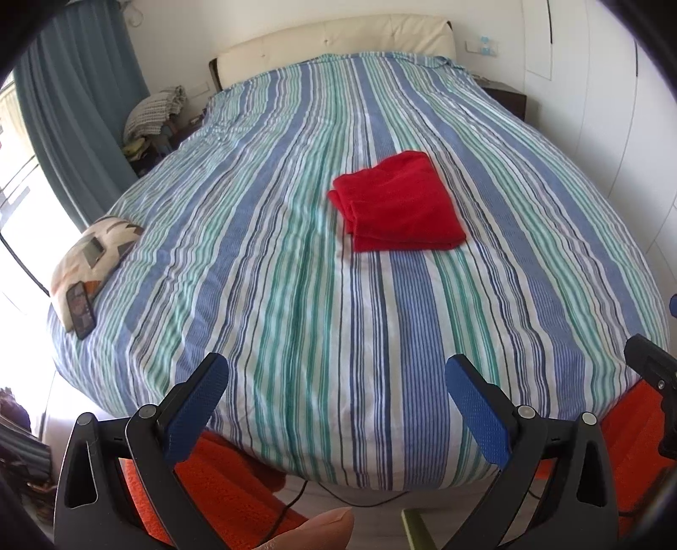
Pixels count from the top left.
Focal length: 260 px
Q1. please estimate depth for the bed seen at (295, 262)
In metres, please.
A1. Seen from the camera, the bed seen at (295, 262) lies at a depth of 0.418 metres.

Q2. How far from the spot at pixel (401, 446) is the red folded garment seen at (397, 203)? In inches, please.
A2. The spot at pixel (401, 446) lies at a distance from the red folded garment seen at (397, 203) of about 14.5 inches.

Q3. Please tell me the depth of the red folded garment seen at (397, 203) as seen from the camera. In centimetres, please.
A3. From the lens, the red folded garment seen at (397, 203) is about 42.6 centimetres away.

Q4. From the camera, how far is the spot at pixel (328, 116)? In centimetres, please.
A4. Measured from the camera, the spot at pixel (328, 116) is 90.9 centimetres away.

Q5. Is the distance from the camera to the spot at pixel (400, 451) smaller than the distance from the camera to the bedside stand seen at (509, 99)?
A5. yes

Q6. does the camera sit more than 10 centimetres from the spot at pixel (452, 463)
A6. yes

